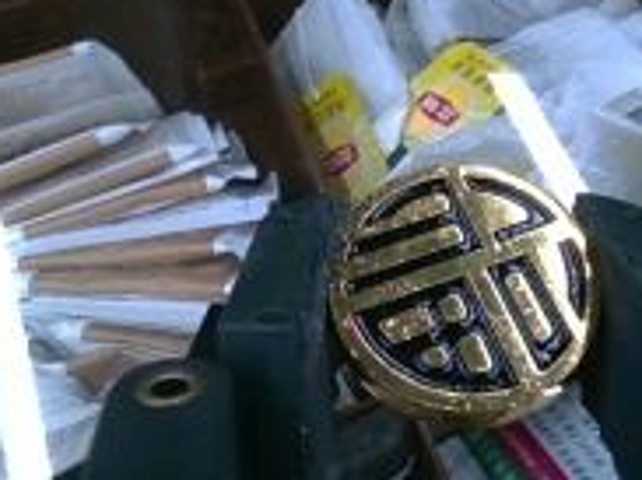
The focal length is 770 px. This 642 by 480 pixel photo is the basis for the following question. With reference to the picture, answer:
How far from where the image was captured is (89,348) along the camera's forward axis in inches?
5.91

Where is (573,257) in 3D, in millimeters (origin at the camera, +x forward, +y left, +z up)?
(86, -29, -2)

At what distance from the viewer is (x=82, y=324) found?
0.506 ft

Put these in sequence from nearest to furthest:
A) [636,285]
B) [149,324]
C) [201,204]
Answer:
[636,285]
[149,324]
[201,204]

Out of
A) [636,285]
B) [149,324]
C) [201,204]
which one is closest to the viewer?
[636,285]

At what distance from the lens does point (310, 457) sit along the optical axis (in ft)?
0.248

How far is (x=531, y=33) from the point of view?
0.192 metres

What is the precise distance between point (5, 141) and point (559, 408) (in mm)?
144

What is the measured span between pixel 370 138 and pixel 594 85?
0.054 meters

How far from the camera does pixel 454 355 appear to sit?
83 mm

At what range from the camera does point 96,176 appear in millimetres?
189

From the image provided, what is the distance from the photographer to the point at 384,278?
0.088m

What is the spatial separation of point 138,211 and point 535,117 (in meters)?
0.095

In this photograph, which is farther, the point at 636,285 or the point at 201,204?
the point at 201,204

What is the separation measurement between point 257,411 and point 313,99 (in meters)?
0.131

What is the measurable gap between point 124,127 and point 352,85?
0.057 meters

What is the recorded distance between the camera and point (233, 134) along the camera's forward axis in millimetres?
197

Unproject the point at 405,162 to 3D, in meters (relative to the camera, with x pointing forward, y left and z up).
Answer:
(0.160, -0.018, 0.016)

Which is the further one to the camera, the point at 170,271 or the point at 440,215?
the point at 170,271

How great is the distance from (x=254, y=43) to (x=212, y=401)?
0.470 ft

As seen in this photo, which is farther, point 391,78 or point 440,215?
point 391,78

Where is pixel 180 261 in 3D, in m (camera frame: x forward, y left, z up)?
(0.170, 0.030, -0.004)

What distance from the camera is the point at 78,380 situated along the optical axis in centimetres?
14.8
